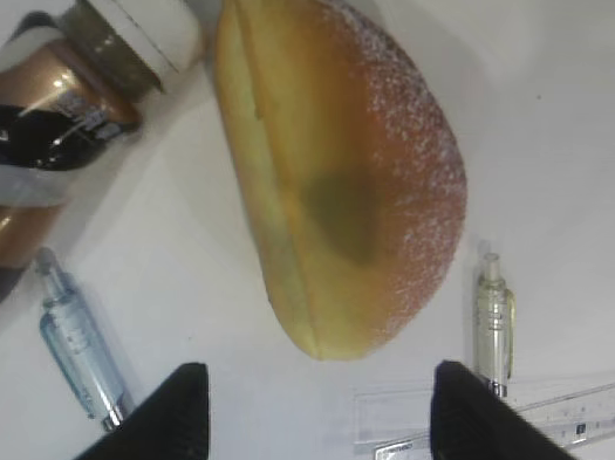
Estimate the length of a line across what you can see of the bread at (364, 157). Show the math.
Actual size ≈ 5.7 cm
Opposite edges: (242, 188), (452, 135)
Size in the image = √((452 − 242)² + (188 − 135)²) = 217 px
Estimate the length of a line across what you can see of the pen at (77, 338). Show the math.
Actual size ≈ 1.7 cm
Opposite edges: (50, 352), (97, 329)
Size in the image = √((97 − 50)² + (352 − 329)²) = 52 px
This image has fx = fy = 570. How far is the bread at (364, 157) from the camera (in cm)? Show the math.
Depth = focal length × actual size / size in the image = 570 × 5.7 / 217 = 15.0 cm
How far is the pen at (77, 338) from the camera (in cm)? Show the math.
Depth = focal length × actual size / size in the image = 570 × 1.7 / 52 = 18.6 cm
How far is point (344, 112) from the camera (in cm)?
13.7
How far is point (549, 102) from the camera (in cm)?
21.3
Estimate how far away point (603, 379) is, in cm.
26.5
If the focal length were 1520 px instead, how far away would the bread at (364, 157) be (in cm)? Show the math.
Depth = focal length × actual size / size in the image = 1520 × 5.7 / 217 = 39.9 cm
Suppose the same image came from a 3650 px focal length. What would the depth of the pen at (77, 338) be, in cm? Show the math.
Depth = focal length × actual size / size in the image = 3650 × 1.7 / 52 = 119.3 cm
